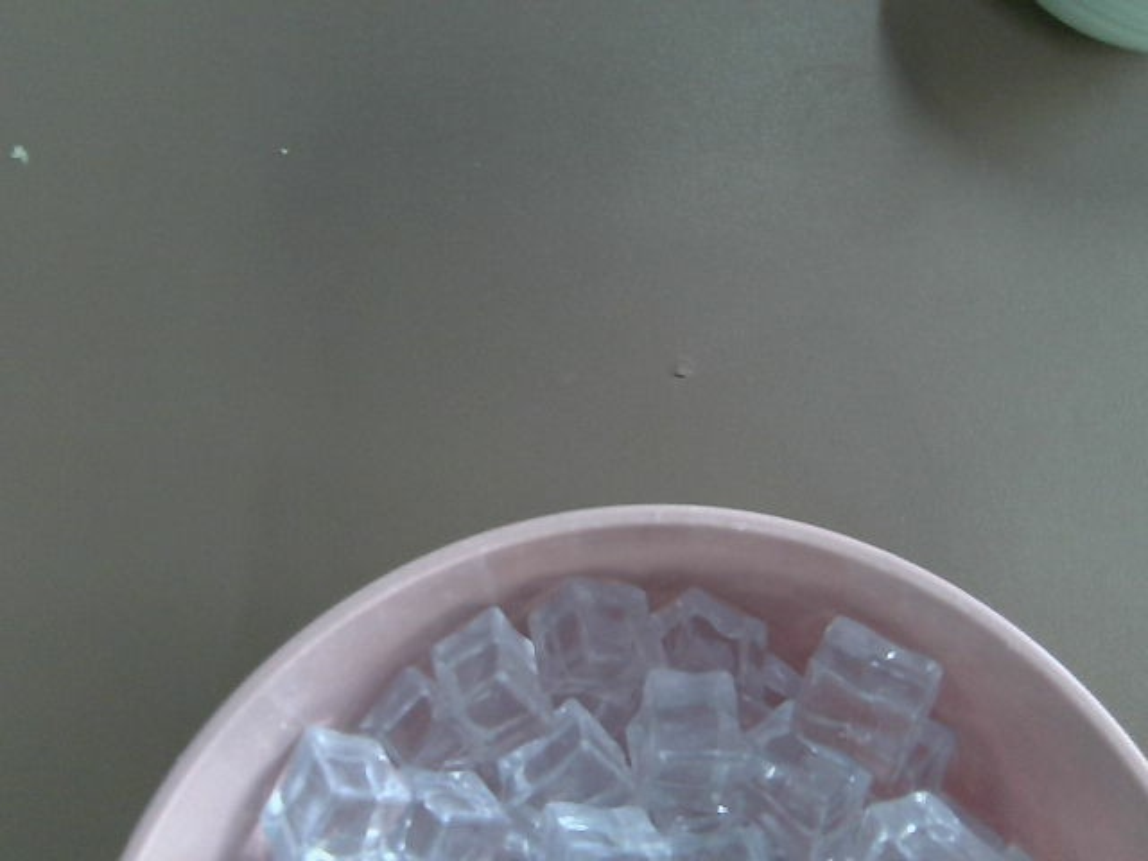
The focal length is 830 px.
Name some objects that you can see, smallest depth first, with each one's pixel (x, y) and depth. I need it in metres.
- pink bowl: [1041, 759]; 0.163 m
- clear plastic ice cube: [338, 797]; 0.174 m
- clear plastic ice cube: [452, 815]; 0.179 m
- clear plastic ice cube: [863, 695]; 0.180 m
- clear plastic ice cube: [804, 795]; 0.180 m
- clear plastic ice cube: [926, 765]; 0.183 m
- clear plastic ice cube: [687, 747]; 0.184 m
- clear plastic ice cube: [576, 761]; 0.185 m
- clear plastic ice cube: [411, 720]; 0.187 m
- clear plastic ice cube: [485, 669]; 0.188 m
- clear plastic ice cube: [596, 643]; 0.191 m
- clear plastic ice cube: [781, 682]; 0.198 m
- clear plastic ice cube: [698, 632]; 0.198 m

